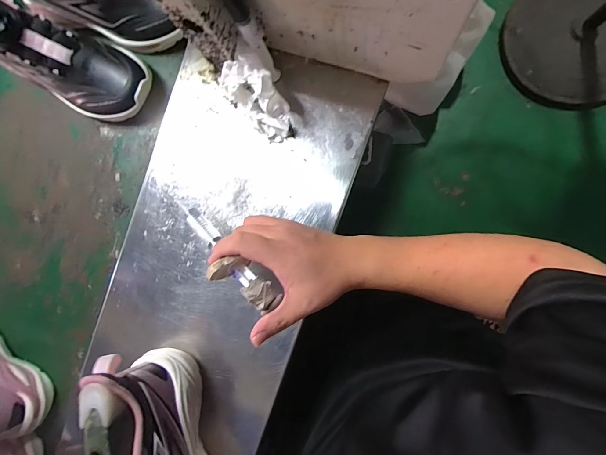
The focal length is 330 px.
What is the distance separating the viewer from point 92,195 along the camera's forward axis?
440 mm

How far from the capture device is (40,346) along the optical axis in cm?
44.0

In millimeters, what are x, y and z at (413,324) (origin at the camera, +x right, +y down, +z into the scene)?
(155, 137, 470)

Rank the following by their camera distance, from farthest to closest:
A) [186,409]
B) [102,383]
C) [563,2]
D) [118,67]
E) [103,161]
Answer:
[563,2] > [103,161] > [118,67] > [186,409] > [102,383]

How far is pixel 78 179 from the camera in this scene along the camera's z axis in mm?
436

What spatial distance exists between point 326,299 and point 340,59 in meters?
0.245

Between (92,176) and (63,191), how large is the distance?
4.0 cm

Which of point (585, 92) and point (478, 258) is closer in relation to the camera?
point (478, 258)

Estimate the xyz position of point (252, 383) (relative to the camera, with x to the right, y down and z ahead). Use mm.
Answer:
(-57, 176, 377)

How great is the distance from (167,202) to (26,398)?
0.981 feet

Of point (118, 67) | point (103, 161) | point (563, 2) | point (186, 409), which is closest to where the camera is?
point (186, 409)

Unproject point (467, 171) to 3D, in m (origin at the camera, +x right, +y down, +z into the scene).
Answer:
(0.508, -0.172, 1.036)

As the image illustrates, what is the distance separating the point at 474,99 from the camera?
39.71 inches

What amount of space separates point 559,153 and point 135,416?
1.188m

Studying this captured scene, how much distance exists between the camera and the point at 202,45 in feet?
1.070

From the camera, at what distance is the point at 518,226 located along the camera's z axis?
1.019 m

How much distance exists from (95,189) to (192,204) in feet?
0.524

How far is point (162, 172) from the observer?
15.81 inches

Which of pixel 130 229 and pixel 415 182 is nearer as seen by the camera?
pixel 130 229

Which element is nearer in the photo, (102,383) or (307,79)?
(102,383)

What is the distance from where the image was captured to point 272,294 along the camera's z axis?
295 mm

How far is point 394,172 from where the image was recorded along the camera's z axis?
3.390ft

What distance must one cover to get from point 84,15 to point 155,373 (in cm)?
40.9
